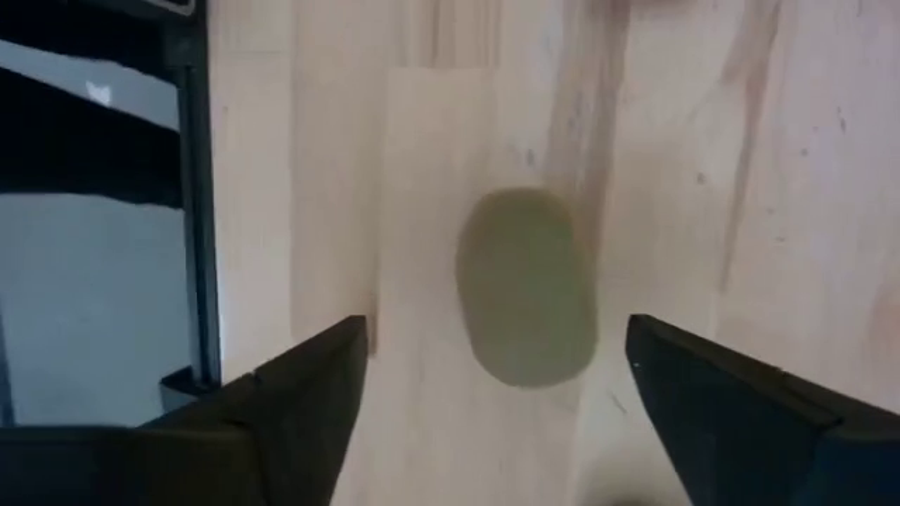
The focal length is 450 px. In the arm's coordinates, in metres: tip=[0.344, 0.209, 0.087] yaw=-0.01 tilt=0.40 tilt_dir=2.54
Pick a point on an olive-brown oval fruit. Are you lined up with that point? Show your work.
Olive-brown oval fruit: pixel (526, 290)
Going straight down, the gripper lands at: (545, 273)
Gap right in the picture ≈ -0.008 m
Gap up in the picture ≈ -0.008 m
Picture right, in the arm's axes = (cos(yaw), sin(yaw)) = (cos(-0.01), sin(-0.01)) = (1.000, -0.010)
Picture up, in the arm's axes = (-sin(yaw), cos(yaw)) = (0.010, 1.000)
Move = gap right × picture right + gap up × picture up = -0.008 × (1.000, -0.010) + (-0.008) × (0.010, 1.000) = (-0.008, -0.008) m
Target = tip + move = (0.344, 0.209) + (-0.008, -0.008) = (0.336, 0.201) m
Length of the move = √((-0.008)² + (-0.008)²) = 0.011 m
Lined up (within 0.02 m)? 0.011 < 0.02, so yes
